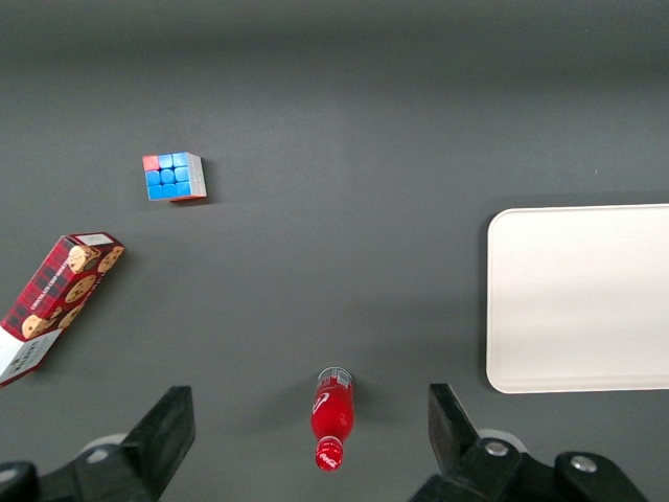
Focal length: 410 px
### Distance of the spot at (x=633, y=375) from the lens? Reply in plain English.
Looking through the camera, the spot at (x=633, y=375) is about 58.0 centimetres away.

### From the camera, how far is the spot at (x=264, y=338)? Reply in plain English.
The distance from the camera to the spot at (x=264, y=338) is 58.9 centimetres.

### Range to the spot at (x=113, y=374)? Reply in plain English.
In camera coordinates, the spot at (x=113, y=374) has a depth of 60.0 centimetres.

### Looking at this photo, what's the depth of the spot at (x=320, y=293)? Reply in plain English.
The distance from the camera to the spot at (x=320, y=293) is 58.0 centimetres.

